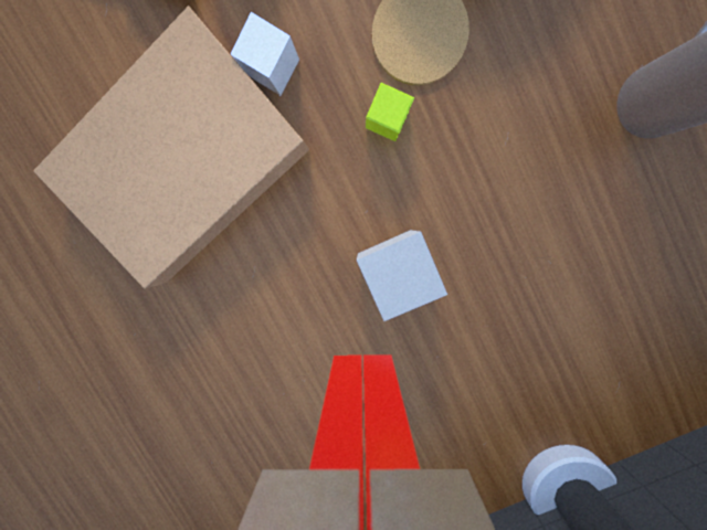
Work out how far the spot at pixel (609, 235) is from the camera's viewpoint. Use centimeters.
Approximately 30.1 cm.

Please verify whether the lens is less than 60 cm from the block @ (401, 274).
Yep.

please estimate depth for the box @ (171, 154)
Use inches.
Approximately 10.7 in.

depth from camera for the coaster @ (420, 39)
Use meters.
Approximately 0.281 m.

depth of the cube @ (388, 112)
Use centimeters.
Approximately 26.4 cm.

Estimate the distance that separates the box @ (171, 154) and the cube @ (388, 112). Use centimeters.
Approximately 19.4 cm.

